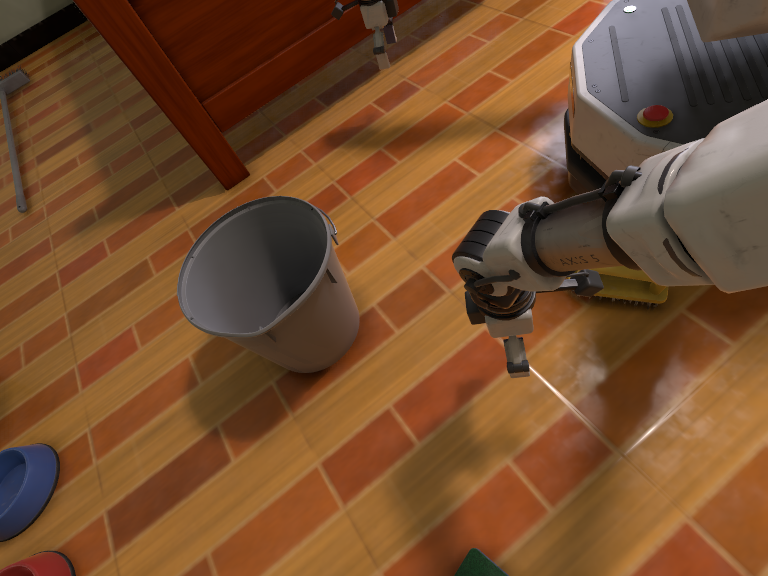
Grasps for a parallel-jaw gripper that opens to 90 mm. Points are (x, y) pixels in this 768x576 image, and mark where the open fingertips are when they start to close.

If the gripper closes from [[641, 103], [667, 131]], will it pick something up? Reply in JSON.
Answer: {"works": true}

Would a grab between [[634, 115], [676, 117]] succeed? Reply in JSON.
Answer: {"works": true}

